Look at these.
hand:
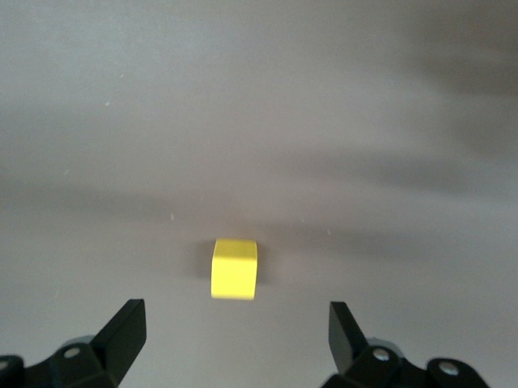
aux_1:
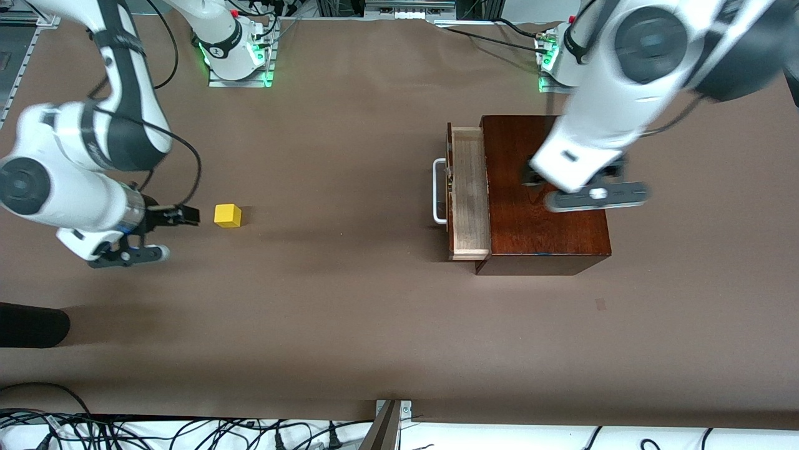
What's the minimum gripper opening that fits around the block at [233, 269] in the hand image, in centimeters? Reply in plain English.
The physical width of the block at [233, 269] in the hand image comes out to 5.1 centimeters.
